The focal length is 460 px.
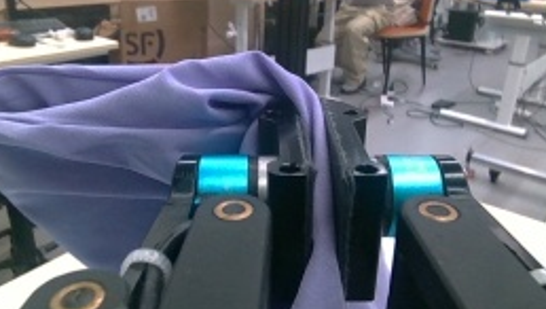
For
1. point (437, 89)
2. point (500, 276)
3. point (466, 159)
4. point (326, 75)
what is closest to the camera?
point (500, 276)

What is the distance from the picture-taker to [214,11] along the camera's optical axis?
2.67m

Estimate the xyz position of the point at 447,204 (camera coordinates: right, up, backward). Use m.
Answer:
(0.028, -0.008, -0.075)

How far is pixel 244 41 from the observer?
2.34 metres

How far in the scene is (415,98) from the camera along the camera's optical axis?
3115 millimetres

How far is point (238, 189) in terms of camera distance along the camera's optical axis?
8.5cm

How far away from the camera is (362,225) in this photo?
0.270ft

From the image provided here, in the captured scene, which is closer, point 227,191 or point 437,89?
point 227,191

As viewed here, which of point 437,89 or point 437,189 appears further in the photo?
point 437,89

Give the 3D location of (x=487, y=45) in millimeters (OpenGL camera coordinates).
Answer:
(1920, 977, -4075)

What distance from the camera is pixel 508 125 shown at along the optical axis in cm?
257.5

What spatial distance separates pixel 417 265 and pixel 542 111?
3.37 meters

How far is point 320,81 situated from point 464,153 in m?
1.02

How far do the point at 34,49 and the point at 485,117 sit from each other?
247.4 cm

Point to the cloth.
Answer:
[125,144]

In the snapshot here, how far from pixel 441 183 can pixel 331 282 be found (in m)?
0.03

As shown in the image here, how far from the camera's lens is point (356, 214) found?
8.2cm

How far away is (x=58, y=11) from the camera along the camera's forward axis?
2375mm
